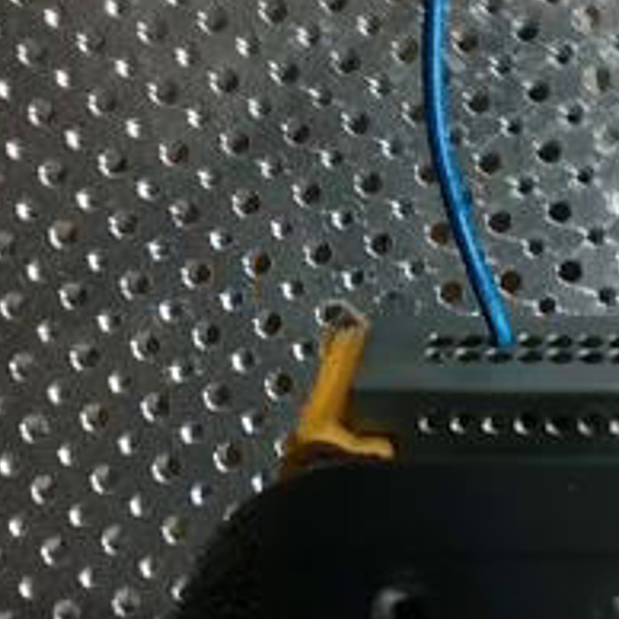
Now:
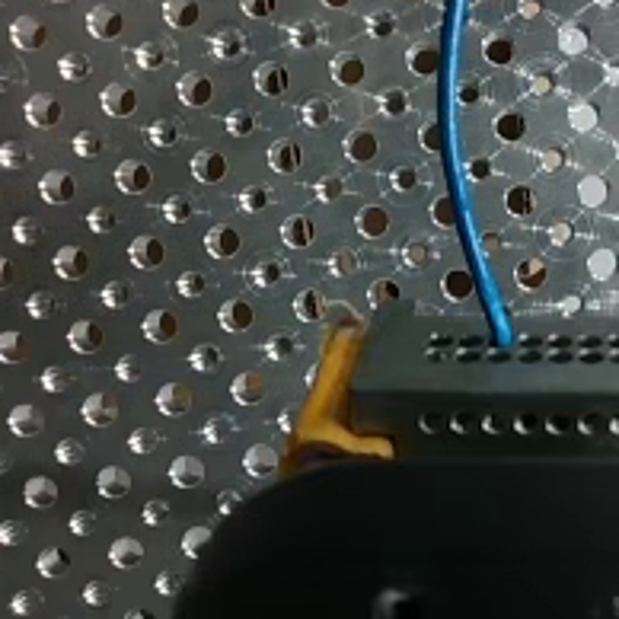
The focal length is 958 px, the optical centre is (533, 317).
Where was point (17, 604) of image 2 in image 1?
out of view
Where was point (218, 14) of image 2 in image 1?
[404, 242]
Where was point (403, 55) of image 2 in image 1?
[551, 268]
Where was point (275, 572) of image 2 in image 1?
on the gripper
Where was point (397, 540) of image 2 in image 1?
on the gripper
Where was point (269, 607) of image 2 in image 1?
on the gripper
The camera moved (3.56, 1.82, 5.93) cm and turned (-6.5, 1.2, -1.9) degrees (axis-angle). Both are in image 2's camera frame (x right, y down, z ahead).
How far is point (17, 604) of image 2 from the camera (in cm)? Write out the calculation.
Match in image 1: out of view, so can't triangulate
Depth by eye ≈ 27.6 cm
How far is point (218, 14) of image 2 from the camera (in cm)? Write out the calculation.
Match in image 1: (404, 242)
Lens distortion: small
Without the rotation = (404, 242) rotated by (6.5, -1.2, 1.9) degrees = (386, 126)
Parallax in x = 386 − 218 = 168 px
Pixels from centre = 386 − 533 = -147 px
Depth = (focal length × move right − pixels from centre × move ahead) ÷ parallax = (958 × 3.56 − (-147) × 5.93) ÷ 168 = (3410.48 − (-871.71)) ÷ 168 = 4282.19 ÷ 168 = 25.5 cm
